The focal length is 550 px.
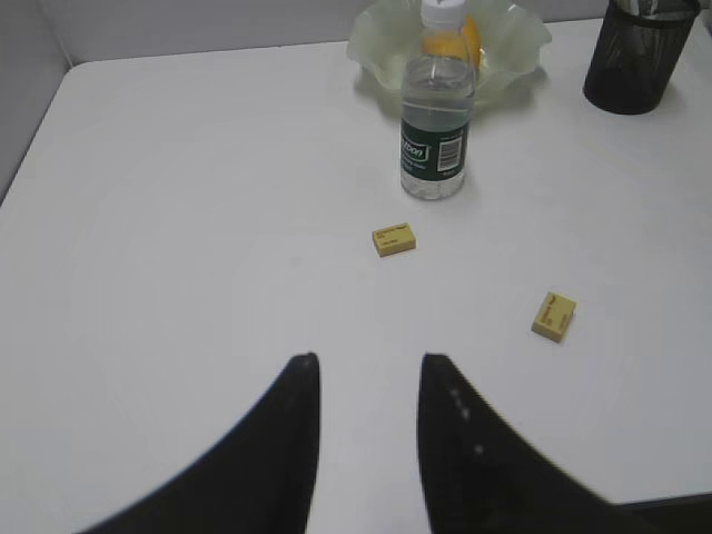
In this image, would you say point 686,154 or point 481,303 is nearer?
point 481,303

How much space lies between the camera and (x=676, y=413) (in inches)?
14.10

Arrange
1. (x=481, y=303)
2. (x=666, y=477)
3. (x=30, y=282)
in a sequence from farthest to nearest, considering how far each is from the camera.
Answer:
(x=30, y=282)
(x=481, y=303)
(x=666, y=477)

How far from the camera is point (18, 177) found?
55.2cm

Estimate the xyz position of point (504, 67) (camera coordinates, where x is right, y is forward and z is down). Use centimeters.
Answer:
(16.7, 62.0, -20.1)

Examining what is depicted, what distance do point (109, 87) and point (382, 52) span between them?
1.075 feet

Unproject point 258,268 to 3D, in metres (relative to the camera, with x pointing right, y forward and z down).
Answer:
(-0.082, 0.458, 0.019)

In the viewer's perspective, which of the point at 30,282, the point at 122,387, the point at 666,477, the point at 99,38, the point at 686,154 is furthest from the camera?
the point at 99,38

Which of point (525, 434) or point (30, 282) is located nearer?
point (525, 434)

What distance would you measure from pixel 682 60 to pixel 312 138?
44.2 centimetres

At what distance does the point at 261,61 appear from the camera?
685 mm

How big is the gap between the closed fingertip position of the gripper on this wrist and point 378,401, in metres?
0.262

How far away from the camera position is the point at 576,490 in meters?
0.071

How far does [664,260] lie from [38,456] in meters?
0.478

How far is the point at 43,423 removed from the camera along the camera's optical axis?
0.374 m

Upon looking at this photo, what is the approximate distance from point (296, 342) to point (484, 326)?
14.1 centimetres

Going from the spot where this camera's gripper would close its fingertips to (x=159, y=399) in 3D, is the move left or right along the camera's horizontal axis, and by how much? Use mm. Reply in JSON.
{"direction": "left", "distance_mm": 139}

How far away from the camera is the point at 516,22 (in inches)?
24.27

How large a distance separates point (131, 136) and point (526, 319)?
445 mm

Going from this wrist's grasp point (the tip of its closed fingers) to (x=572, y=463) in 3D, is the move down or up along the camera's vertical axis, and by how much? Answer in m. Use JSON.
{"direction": "down", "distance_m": 0.098}

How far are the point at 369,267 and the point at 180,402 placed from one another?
0.176 m

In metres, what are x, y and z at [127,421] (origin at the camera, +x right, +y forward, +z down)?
(-0.154, 0.371, 0.118)

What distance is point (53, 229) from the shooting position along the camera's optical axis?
0.499 meters

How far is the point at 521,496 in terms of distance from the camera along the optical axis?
68mm

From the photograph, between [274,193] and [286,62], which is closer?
[274,193]

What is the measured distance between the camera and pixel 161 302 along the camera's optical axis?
1.438ft

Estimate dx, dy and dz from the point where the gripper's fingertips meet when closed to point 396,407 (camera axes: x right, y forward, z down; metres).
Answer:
(0.024, 0.249, 0.073)
